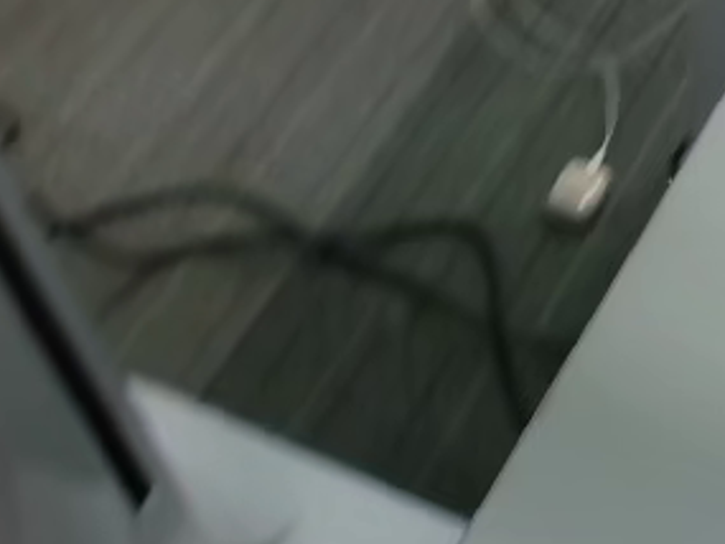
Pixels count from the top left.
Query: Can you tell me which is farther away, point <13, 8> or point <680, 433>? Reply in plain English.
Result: My answer is point <13, 8>.
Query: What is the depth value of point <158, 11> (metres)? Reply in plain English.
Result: It's roughly 1.54 m from the lens.
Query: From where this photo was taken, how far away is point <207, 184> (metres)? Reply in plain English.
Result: About 1.40 m.
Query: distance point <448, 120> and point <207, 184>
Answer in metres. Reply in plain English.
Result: That's roughly 0.22 m.
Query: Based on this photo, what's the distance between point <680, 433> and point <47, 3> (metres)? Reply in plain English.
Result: Close to 1.33 m.
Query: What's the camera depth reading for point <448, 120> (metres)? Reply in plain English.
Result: Looks like 1.40 m.
